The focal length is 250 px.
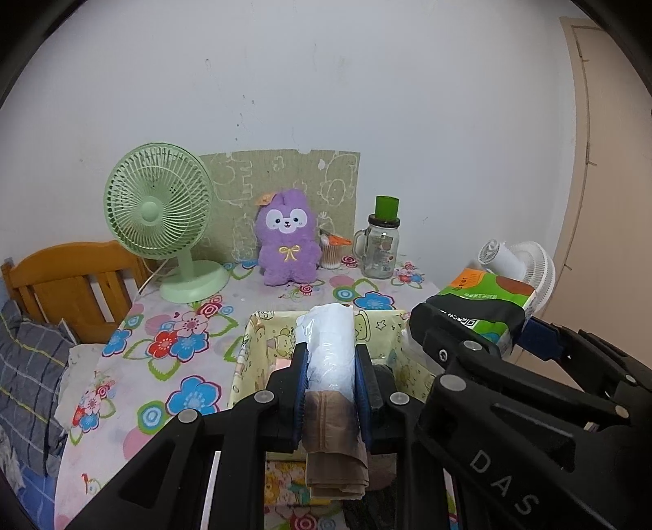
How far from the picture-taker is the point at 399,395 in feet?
0.24

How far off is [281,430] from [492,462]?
5.7 cm

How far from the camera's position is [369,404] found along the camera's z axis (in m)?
0.07

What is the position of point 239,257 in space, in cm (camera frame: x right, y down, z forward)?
(-23.2, -7.1, 62.5)

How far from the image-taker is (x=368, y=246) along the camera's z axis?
0.54 m

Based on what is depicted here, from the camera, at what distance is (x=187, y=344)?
35.5 cm

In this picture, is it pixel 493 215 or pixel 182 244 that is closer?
pixel 182 244

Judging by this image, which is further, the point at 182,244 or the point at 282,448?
the point at 182,244

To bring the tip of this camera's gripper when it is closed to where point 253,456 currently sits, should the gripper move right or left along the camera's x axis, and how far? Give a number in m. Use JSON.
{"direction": "left", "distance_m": 0.018}

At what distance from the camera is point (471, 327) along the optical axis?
9.9 centimetres

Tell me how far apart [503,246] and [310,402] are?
746mm

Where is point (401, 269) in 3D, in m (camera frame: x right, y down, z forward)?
(0.186, -0.038, 0.619)

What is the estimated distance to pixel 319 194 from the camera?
588mm

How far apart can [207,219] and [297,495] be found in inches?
16.52

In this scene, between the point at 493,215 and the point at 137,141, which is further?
the point at 493,215

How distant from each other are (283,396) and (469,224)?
2.718 feet

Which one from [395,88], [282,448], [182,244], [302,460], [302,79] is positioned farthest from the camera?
[395,88]

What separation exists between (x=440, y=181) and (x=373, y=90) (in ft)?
1.04

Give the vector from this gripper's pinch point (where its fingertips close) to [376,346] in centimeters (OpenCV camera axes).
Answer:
(6.3, 4.6, 18.9)

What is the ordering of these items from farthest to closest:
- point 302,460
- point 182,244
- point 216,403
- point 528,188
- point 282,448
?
1. point 528,188
2. point 182,244
3. point 216,403
4. point 302,460
5. point 282,448

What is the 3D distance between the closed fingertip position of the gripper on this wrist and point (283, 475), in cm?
16.3

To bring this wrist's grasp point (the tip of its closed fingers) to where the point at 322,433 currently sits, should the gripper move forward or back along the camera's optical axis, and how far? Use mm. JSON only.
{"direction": "back", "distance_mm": 54}

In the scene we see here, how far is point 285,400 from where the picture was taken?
74 mm

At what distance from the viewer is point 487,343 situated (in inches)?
3.08

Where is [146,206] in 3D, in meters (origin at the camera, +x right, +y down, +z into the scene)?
(-0.285, -0.122, 0.304)

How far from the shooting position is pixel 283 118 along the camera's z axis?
47.4 cm

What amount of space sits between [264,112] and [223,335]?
1.581 ft
